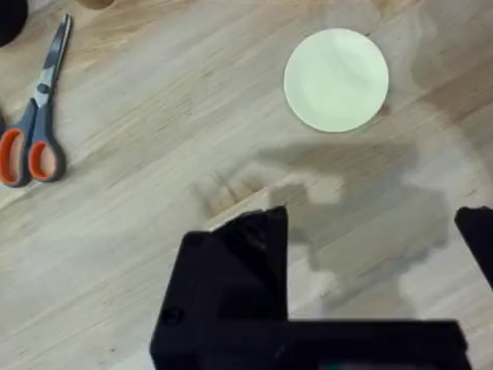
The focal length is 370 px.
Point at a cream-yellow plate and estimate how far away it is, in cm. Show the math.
Position in the image: (337, 70)
Opposite edges: (285, 80), (388, 80)
Size in the image = 388 − 285 = 103 px
Physical size ≈ 11.4 cm
Depth = focal length × physical size / size in the image = 370 × 11.4 / 103 = 41.0 cm
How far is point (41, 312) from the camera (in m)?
0.442
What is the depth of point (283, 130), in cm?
42.5
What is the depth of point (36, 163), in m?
0.436
